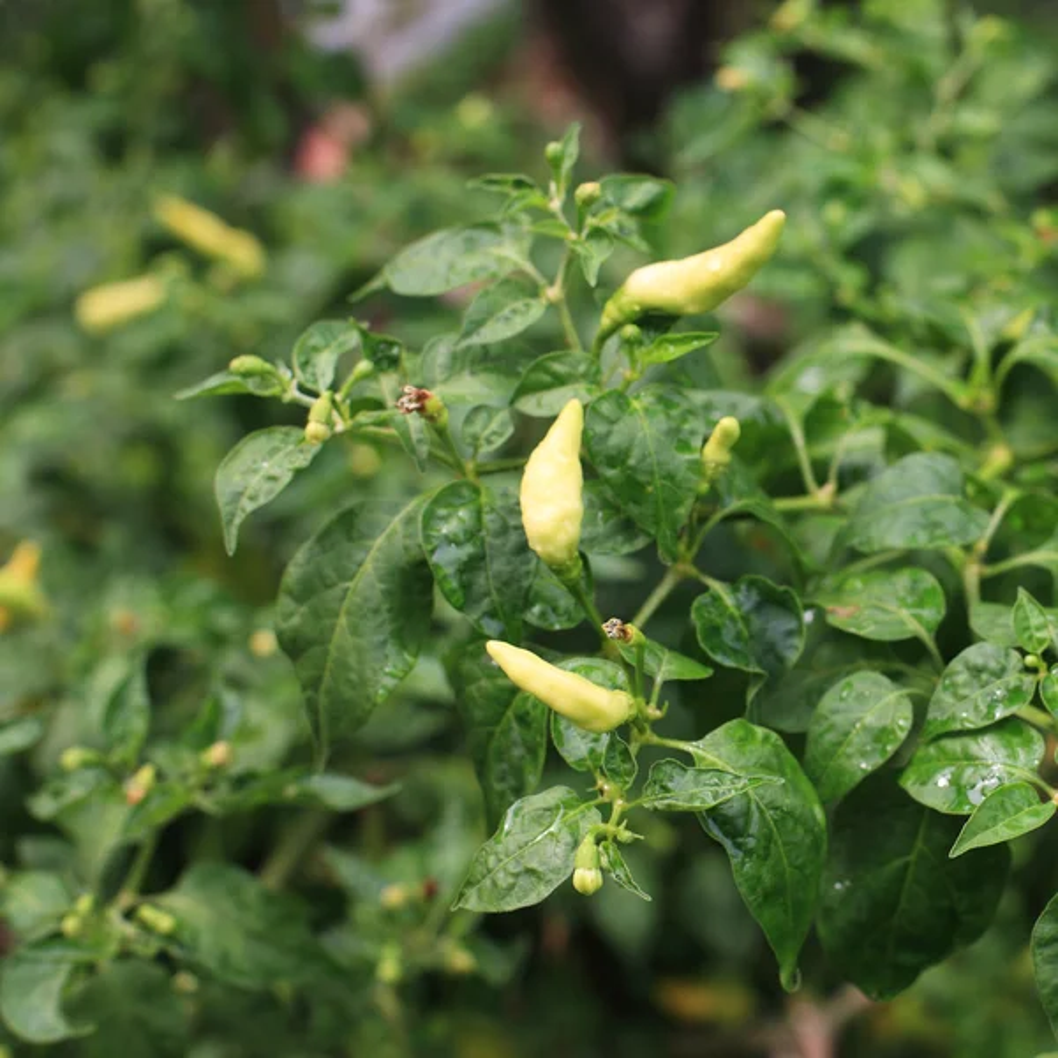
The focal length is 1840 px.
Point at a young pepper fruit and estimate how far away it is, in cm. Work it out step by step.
Position in the image: (695, 277)
Edge pixels: (600, 325), (782, 233)
Span in the image = sqrt((782 - 600)^2 + (325 - 233)^2) = 204 px
Physical span ≈ 4.3 cm
Distance from the camera = focal length * physical span / span in the image = 1840 * 4.3 / 204 = 38.8 cm
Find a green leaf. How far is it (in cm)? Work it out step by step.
Position in the image: (769, 836)
Edge pixels: (741, 720), (794, 984)
Span in the image = sqrt((794 - 741)^2 + (984 - 720)^2) = 269 px
Physical span ≈ 5.2 cm
Distance from the camera = focal length * physical span / span in the image = 1840 * 5.2 / 269 = 35.6 cm
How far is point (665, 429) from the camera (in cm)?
37.8
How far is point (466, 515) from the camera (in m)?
0.382
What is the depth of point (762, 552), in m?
0.495
